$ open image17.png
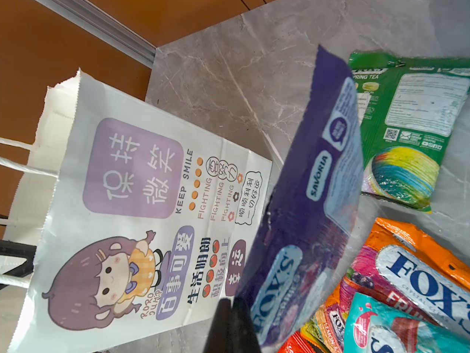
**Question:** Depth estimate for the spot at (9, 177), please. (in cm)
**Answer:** 50.3

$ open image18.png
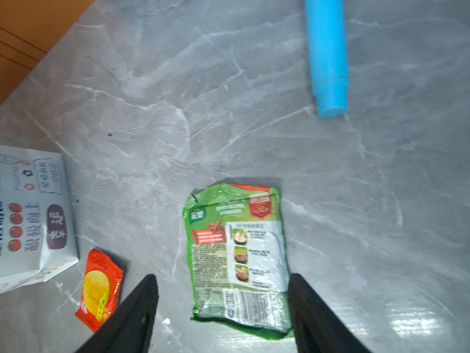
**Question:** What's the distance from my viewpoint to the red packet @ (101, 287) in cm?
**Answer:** 28.7

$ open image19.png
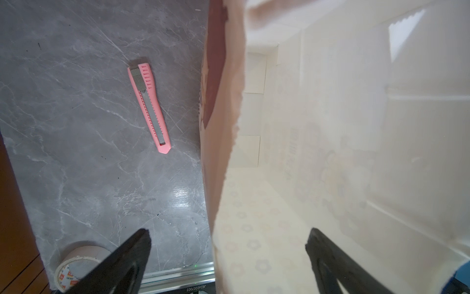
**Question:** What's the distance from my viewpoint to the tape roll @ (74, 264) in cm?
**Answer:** 31.3

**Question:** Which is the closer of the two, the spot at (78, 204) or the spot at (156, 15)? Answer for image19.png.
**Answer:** spot at (156, 15)

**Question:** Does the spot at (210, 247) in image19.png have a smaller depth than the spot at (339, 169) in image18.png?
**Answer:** No.

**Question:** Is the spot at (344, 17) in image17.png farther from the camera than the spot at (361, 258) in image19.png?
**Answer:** Yes.

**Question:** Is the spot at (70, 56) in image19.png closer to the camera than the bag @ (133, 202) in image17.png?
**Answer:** No.

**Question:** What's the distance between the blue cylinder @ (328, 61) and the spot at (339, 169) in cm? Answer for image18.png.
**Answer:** 9.3

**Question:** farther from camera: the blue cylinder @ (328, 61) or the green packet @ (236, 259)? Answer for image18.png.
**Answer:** green packet

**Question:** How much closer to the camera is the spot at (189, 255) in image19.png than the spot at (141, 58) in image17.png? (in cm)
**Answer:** 30.0

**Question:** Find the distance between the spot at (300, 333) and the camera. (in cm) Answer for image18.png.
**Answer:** 8.5

